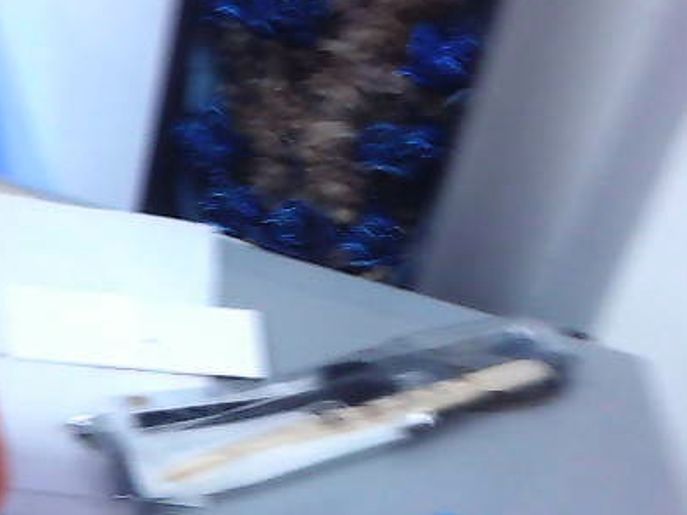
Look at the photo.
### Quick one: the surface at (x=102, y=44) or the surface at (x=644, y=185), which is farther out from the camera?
surface at (x=102, y=44)

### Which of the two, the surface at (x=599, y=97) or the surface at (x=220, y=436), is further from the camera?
surface at (x=599, y=97)

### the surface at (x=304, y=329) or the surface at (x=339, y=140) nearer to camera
surface at (x=304, y=329)

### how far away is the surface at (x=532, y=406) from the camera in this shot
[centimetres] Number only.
35.3

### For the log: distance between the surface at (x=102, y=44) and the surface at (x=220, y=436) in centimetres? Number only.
51.4

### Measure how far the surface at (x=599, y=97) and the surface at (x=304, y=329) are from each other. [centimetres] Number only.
37.9

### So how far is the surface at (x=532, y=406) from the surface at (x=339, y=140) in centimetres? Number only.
25.9

